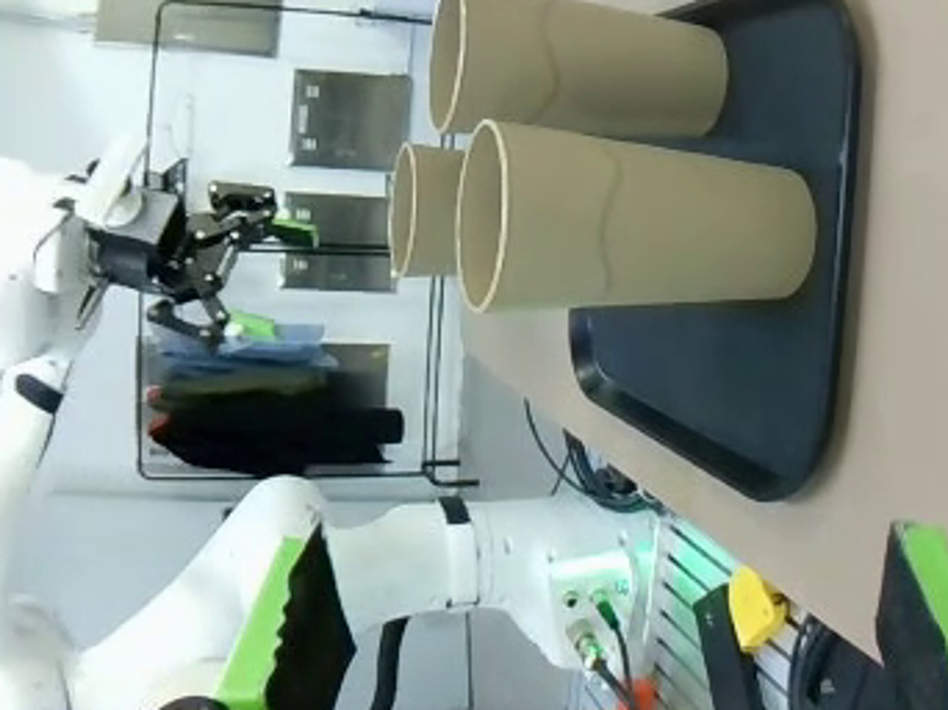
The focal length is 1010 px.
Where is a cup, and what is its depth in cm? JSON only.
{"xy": [539, 59], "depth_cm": 51.1}
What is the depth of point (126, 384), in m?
3.94
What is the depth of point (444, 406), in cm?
426.3
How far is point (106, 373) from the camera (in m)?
3.92
